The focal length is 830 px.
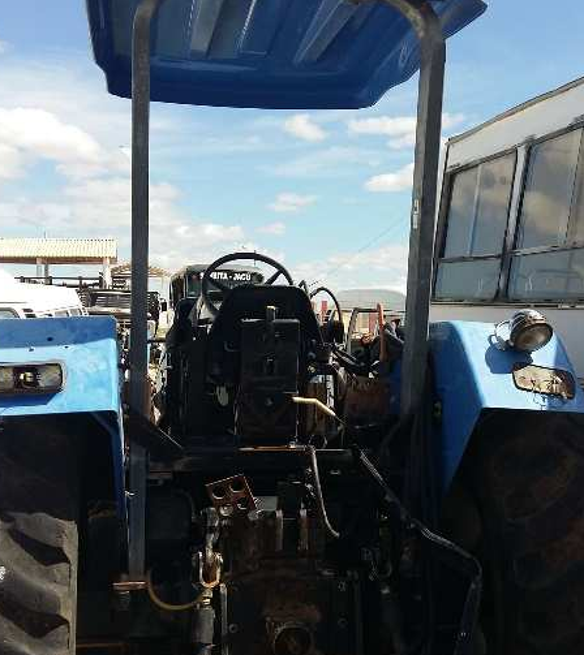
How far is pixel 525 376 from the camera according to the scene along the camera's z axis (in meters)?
2.96

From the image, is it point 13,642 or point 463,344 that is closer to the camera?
point 13,642

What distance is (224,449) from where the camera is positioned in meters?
3.23

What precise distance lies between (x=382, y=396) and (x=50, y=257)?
3149cm

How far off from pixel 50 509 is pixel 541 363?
1.77m

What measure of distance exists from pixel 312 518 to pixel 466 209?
4250 millimetres

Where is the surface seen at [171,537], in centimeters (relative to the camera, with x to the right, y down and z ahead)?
(-46, 80, 315)

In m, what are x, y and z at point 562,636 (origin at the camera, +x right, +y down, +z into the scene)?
(0.87, 0.99, 2.63)

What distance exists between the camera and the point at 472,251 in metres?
6.56

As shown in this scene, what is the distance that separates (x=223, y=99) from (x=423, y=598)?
266 centimetres

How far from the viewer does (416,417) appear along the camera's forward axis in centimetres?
312

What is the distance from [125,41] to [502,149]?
338 centimetres

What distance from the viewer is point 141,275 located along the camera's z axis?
286 centimetres

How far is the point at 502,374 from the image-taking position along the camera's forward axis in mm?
2984

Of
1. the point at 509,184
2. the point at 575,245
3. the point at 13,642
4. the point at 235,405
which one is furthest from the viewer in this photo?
the point at 509,184

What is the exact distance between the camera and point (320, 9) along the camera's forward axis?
337 centimetres

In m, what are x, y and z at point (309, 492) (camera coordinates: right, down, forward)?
(0.07, 0.64, 3.17)

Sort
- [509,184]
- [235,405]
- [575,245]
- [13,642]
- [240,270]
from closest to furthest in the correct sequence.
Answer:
[13,642]
[235,405]
[575,245]
[509,184]
[240,270]

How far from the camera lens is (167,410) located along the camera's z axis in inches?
157

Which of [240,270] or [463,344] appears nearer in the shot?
[463,344]

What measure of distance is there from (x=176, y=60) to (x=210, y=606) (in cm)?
253

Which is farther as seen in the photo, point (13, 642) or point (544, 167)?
point (544, 167)

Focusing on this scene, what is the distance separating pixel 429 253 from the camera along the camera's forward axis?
302 centimetres
